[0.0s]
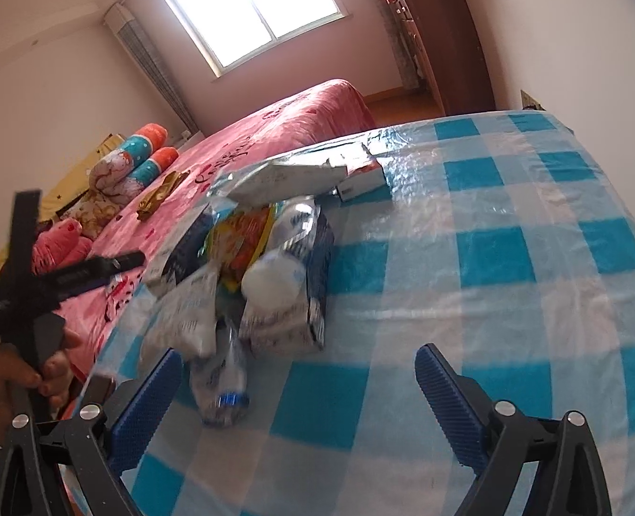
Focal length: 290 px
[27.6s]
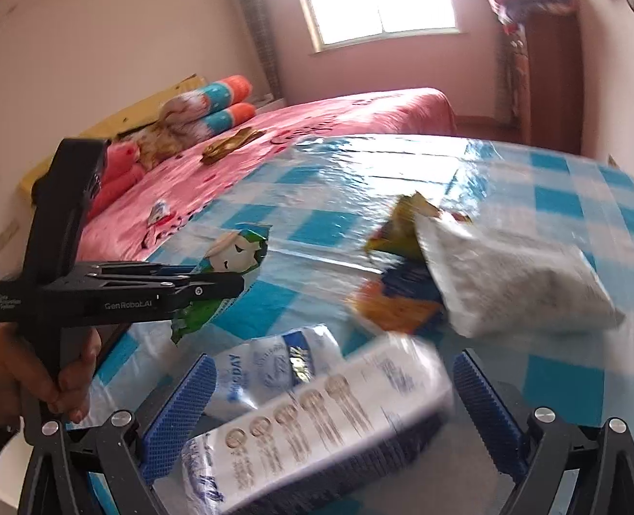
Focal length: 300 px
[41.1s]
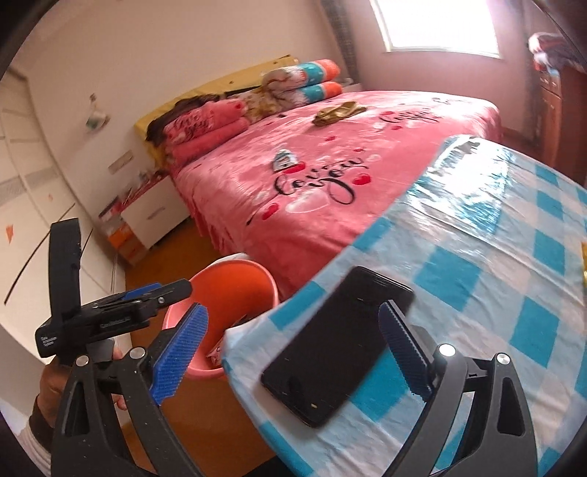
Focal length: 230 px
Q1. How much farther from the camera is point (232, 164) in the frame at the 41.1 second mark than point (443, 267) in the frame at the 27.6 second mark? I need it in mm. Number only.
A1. 843

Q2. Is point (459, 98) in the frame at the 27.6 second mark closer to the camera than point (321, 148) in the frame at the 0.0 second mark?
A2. No

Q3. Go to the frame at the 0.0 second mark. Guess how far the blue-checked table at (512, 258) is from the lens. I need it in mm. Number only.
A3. 173

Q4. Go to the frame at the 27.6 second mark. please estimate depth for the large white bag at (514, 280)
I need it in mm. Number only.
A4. 126

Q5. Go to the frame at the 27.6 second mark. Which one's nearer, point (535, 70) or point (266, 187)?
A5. point (266, 187)

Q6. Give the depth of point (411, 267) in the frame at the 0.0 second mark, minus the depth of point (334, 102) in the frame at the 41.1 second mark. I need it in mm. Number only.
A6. -1357

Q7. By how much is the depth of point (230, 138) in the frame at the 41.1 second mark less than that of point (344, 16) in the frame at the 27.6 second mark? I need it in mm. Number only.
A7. 668

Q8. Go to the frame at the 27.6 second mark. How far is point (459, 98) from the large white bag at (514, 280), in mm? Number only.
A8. 2697

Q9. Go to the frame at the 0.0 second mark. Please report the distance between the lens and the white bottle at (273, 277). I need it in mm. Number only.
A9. 176

